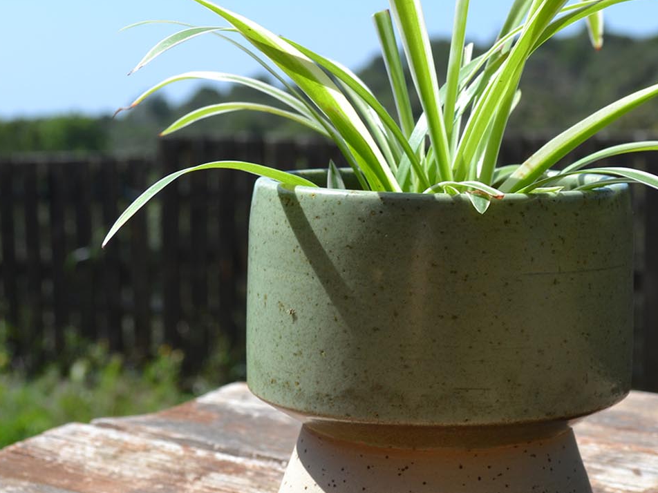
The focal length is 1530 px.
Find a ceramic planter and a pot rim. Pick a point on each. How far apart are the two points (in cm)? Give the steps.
Ceramic planter: pixel (438, 373), depth ≈ 59.4 cm
Pot rim: pixel (435, 196), depth ≈ 58.9 cm
Difference in the image plane ≈ 6.9 cm
Depth difference = 59.4 - 58.9 = 0.5 cm
Straight-line distance = √(difference in the image plane² + depth difference²) = √(6.9² + 0.5²) = 6.9 cm
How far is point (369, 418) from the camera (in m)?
0.599
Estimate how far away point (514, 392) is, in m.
0.598
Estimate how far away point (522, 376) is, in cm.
59.9
